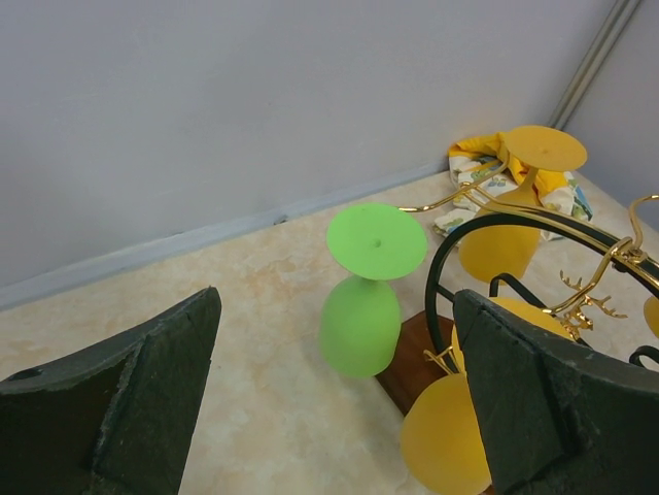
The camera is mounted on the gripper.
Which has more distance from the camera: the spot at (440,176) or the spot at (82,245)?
Checking the spot at (82,245) against the spot at (440,176), the farther from the camera turns out to be the spot at (440,176).
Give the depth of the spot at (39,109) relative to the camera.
From the lens, the spot at (39,109) is about 16 inches away.
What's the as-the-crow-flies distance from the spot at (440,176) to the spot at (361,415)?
The real-world distance between the spot at (440,176) and the spot at (361,415) is approximately 19 inches.
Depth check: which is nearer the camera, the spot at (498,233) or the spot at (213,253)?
Out of the spot at (498,233) and the spot at (213,253), closest to the camera is the spot at (498,233).
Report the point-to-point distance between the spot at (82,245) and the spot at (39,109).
The spot at (39,109) lies at a distance from the spot at (82,245) of about 8 inches.
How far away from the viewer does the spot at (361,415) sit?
The spot at (361,415) is at a depth of 18 inches.
